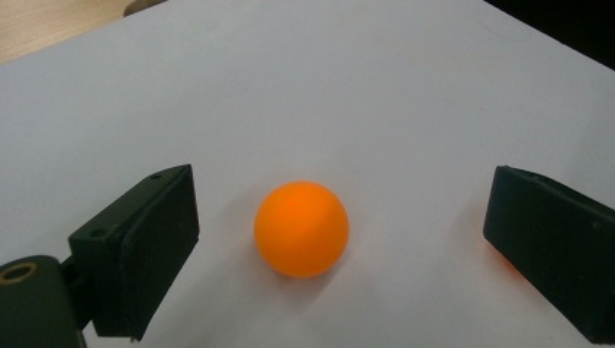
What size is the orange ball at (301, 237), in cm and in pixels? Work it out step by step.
True size ≈ 3.8 cm
Edge pixels: (301, 181), (301, 276)
Size in the image = 276 - 181 = 95 px
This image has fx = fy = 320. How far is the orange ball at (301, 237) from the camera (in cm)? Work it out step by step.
Depth = focal length · true size / size in the image = 320 · 3.8 / 95 = 12.8 cm
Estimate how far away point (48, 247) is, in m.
0.132
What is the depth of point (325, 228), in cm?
12.3
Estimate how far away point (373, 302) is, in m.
0.144
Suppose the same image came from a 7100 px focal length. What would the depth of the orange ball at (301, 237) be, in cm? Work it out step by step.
Depth = focal length · true size / size in the image = 7100 · 3.8 / 95 = 284.0 cm
